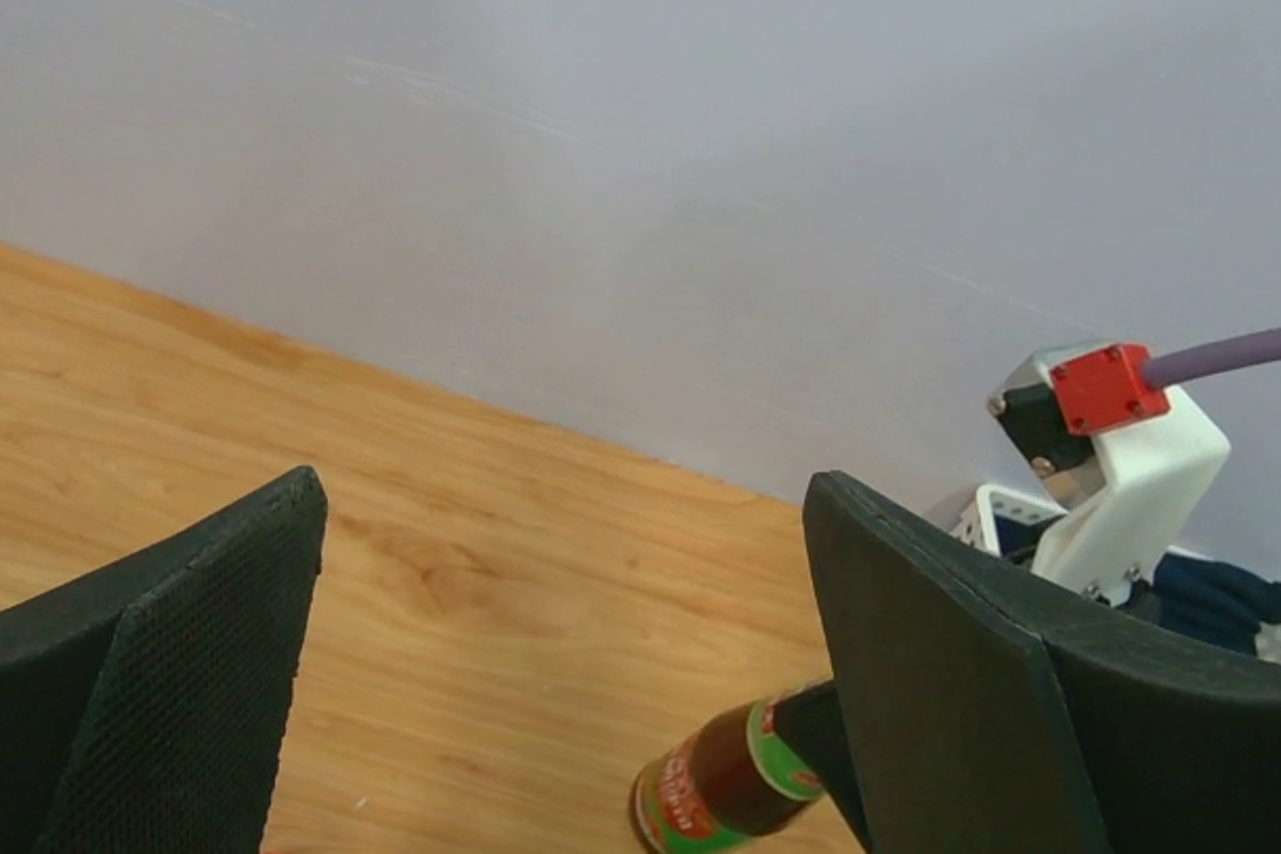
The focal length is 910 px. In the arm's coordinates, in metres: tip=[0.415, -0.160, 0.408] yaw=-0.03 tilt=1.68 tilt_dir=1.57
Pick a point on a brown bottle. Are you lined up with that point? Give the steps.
Brown bottle: at (727, 785)
Going straight down, the gripper lands: below the picture
Gap right in the picture ≈ 0.141 m
Gap up in the picture ≈ 0.057 m
Picture right, in the arm's axes = (cos(yaw), sin(yaw)) = (cos(-0.03), sin(-0.03)) = (1.000, -0.030)
Picture up, in the arm's axes = (-sin(yaw), cos(yaw)) = (0.030, 1.000)
Move = gap right × picture right + gap up × picture up = 0.141 × (1.000, -0.030) + 0.057 × (0.030, 1.000) = (0.143, 0.053) m
Target = tip + move = (0.415, -0.160) + (0.143, 0.053) = (0.558, -0.107) m
Distance to move = √(0.143² + 0.053²) = 0.153 m
Lined up (within 0.02 m)? 0.153 ≥ 0.02, so no
